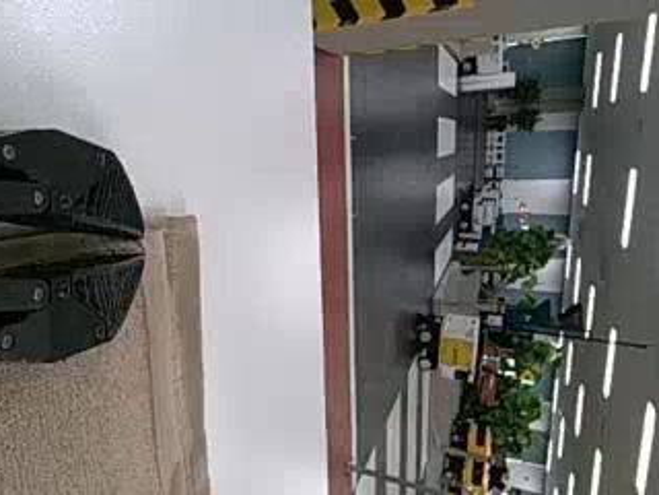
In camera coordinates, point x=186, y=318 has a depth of 0.24 metres.
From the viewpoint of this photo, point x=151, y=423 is 0.22 metres away.
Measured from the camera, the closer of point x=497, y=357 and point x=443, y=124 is point x=443, y=124.
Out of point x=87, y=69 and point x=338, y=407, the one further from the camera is point x=338, y=407.
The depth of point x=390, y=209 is 4.07 metres.
